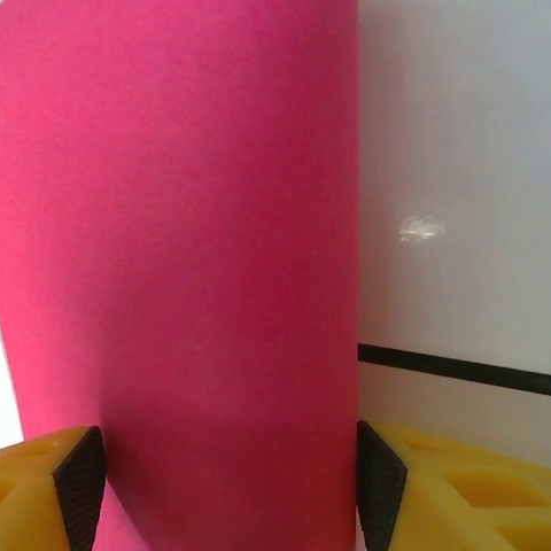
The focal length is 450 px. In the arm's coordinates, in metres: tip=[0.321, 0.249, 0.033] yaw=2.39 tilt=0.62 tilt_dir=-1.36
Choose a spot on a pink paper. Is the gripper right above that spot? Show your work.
Pink paper: pixel (155, 152)
Spot straight below the gripper: (227, 447)
Gap right in the image ≈ -0.011 m
Gap up in the image ≈ 0.060 m
Image right, in the arm's axes = (cos(yaw), sin(yaw)) = (cos(2.39), sin(2.39)) = (-0.731, 0.683)
Image up, in the arm's axes = (-sin(yaw), cos(yaw)) = (-0.683, -0.731)
Move = gap right × image right + gap up × image up = -0.011 × (-0.731, 0.683) + 0.060 × (-0.683, -0.731) = (-0.033, -0.051) m
Goal = tip + move = (0.321, 0.249) + (-0.033, -0.051) = (0.288, 0.198) m
Length of the move = √((-0.033)² + (-0.051)²) = 0.061 m
Lined up (within 0.02 m)? 0.061 ≥ 0.02, so no
